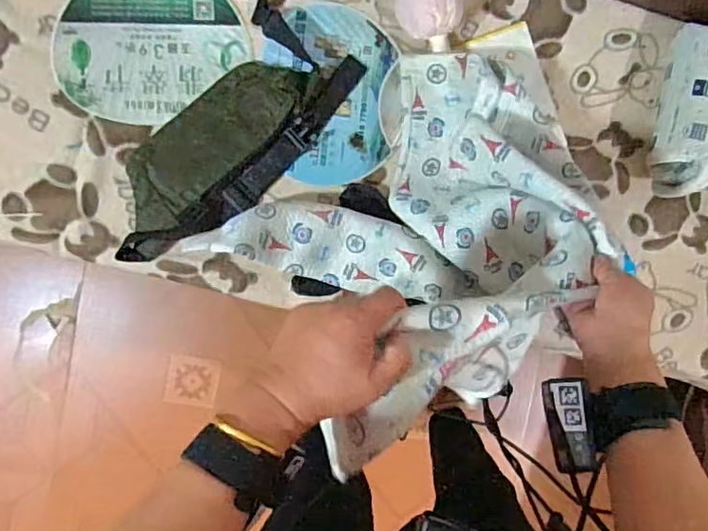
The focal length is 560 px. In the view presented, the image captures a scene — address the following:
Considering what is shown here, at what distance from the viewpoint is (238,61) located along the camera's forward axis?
73.0 cm

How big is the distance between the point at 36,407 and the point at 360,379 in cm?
108.6

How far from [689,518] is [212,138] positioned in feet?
2.068

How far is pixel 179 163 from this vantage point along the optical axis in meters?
0.723

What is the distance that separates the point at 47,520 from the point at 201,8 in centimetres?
109.4

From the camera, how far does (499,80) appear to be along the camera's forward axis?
2.122 feet

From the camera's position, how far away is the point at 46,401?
4.041ft

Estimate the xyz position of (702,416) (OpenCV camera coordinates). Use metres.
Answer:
(0.714, 0.308, 1.063)

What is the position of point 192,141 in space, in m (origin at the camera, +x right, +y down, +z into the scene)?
(-0.196, -0.155, 0.719)

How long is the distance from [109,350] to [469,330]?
1.009 metres

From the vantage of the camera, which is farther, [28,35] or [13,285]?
[13,285]

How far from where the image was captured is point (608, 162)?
737 millimetres

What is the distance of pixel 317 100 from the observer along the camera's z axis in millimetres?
722

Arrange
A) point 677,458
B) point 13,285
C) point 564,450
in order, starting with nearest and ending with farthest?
point 677,458 → point 564,450 → point 13,285

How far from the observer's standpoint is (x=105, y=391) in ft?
4.081

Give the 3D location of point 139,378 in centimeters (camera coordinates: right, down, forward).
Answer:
(-44.5, 23.8, 124.5)

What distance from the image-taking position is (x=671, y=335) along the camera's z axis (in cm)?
74.3

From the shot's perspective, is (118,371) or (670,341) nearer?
(670,341)

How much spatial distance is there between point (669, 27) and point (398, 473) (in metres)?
0.943

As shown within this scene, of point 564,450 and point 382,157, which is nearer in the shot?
point 564,450

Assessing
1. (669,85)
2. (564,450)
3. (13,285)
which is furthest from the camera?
(13,285)

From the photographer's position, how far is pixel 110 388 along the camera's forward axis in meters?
1.244

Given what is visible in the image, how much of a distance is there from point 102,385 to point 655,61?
1.196m
